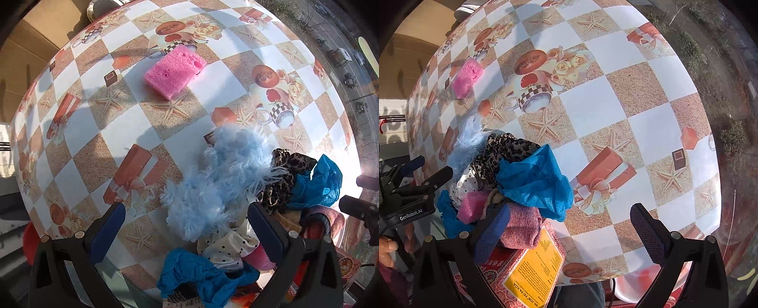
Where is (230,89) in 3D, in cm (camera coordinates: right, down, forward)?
(5.9, -9.5, 16.9)

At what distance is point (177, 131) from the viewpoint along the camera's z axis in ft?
0.561

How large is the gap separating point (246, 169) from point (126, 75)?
0.651 ft

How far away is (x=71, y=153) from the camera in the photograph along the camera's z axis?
0.173 metres

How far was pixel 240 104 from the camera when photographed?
16.9 centimetres

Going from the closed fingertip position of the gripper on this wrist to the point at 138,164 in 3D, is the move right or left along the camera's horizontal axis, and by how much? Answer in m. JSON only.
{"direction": "left", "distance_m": 0.057}

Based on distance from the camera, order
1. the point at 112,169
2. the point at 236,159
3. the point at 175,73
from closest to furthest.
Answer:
the point at 236,159, the point at 175,73, the point at 112,169

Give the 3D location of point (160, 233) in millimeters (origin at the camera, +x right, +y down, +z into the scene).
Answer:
(-34, 94, 174)

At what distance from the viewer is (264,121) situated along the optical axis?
0.554 feet

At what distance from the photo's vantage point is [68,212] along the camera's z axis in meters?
0.176

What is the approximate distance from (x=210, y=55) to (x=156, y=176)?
0.186 m

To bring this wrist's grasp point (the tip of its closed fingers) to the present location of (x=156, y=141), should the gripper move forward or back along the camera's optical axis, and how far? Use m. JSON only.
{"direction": "forward", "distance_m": 0.041}

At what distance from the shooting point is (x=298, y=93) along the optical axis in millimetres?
166

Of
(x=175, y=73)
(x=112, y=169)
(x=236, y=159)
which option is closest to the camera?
(x=236, y=159)

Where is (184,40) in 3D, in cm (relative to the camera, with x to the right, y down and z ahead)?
(-0.1, -18.7, 16.7)

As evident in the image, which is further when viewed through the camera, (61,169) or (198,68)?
(61,169)

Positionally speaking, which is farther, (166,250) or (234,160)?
(166,250)

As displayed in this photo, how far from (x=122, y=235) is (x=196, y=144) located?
16.3 cm

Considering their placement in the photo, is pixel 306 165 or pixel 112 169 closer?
pixel 306 165

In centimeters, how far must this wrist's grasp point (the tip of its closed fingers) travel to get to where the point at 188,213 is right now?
1.5

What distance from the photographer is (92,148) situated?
0.566ft

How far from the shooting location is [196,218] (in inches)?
5.16

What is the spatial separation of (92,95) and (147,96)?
0.094 m

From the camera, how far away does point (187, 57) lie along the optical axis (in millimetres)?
148

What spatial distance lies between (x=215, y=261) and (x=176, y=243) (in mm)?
73

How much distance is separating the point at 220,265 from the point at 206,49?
274mm

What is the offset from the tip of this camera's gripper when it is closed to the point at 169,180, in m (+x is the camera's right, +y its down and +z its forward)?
(-0.019, -0.013, 0.039)
